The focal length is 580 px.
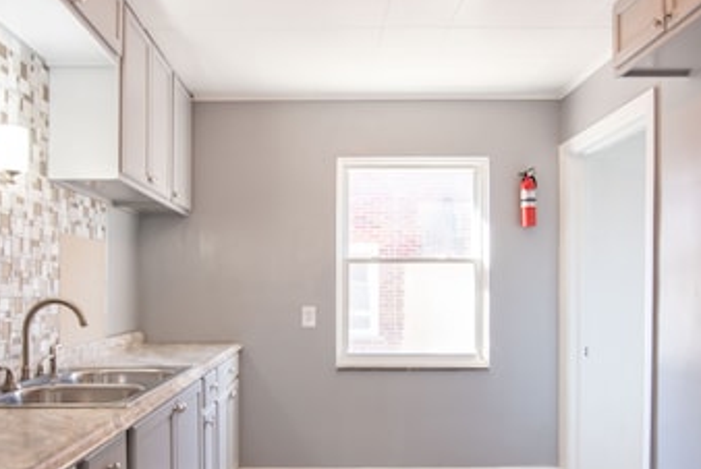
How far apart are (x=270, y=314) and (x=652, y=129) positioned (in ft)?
7.83

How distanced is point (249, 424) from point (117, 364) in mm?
1227

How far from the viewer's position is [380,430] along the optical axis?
11.8 ft

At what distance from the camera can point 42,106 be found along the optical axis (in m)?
2.52

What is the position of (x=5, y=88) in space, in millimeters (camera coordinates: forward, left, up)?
(2286, 1255, 520)

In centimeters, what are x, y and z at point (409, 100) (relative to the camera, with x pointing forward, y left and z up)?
(382, -39, 84)

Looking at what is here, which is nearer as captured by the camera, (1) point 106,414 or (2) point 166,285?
(1) point 106,414

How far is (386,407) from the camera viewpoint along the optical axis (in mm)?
3613

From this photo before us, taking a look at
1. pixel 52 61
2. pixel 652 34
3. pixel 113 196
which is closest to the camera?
pixel 652 34

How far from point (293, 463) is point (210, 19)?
101 inches

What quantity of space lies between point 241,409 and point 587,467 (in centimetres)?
222

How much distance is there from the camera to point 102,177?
252 cm

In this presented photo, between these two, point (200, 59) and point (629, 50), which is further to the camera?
point (200, 59)

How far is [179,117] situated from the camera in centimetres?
353

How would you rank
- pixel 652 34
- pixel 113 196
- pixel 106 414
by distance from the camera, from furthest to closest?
pixel 113 196 → pixel 652 34 → pixel 106 414

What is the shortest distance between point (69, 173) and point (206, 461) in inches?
54.4

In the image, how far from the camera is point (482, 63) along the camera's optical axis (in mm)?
3268

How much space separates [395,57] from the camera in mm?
3195

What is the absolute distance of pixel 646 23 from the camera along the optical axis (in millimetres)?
2151

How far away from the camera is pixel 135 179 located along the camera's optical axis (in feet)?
8.84

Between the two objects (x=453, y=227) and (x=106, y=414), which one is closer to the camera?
(x=106, y=414)

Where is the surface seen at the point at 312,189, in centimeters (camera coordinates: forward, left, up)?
(379, 23, 27)

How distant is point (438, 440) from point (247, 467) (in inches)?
48.0
